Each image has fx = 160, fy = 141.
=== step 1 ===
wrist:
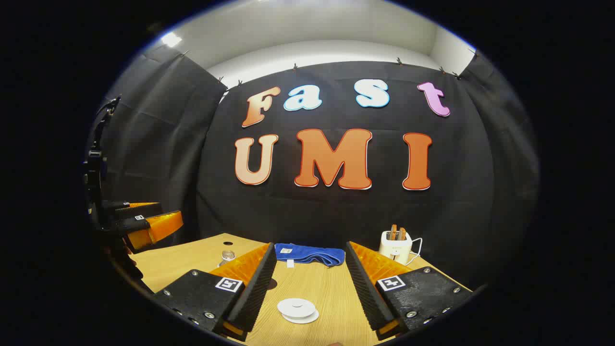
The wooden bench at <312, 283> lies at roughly 41.4cm from the camera.
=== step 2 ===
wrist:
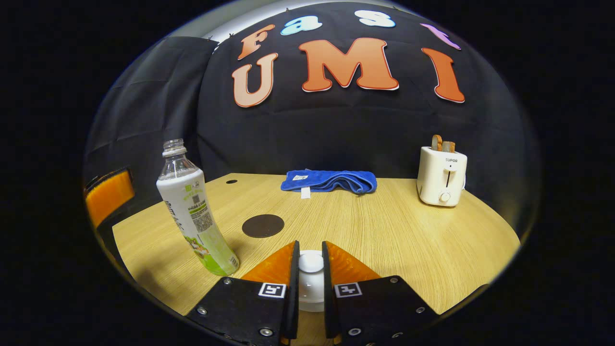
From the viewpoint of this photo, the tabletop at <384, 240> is 23.5cm away.
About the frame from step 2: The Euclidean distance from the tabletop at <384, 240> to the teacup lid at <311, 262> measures 19.0cm.
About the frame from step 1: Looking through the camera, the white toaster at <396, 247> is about 41.3cm away.
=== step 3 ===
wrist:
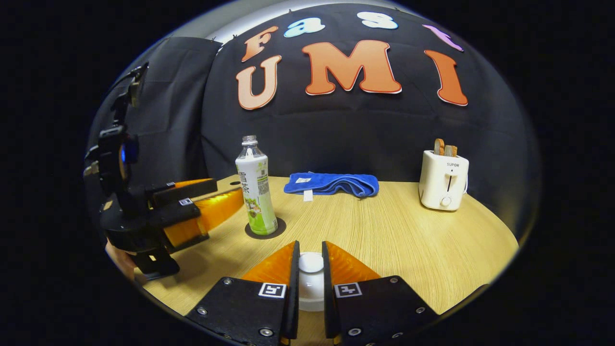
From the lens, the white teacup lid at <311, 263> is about 10.9cm away.
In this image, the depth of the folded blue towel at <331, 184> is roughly 50.4cm.
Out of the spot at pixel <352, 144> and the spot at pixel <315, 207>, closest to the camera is the spot at pixel <315, 207>.
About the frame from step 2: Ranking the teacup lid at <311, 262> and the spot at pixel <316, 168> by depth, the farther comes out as the spot at pixel <316, 168>.
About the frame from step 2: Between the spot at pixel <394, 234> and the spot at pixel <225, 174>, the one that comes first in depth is the spot at pixel <394, 234>.
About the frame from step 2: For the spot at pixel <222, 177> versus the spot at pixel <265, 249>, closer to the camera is the spot at pixel <265, 249>.
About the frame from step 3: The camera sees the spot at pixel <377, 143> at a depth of 51.3cm.
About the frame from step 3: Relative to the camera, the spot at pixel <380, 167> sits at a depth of 54.4cm.
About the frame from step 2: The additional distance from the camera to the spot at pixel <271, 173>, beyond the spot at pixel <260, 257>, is 50.3cm.
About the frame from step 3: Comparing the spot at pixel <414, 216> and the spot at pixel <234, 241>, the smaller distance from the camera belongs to the spot at pixel <234, 241>.
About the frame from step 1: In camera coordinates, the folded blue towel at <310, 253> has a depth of 60.4cm.
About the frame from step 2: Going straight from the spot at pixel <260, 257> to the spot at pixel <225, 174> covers 75.3cm.
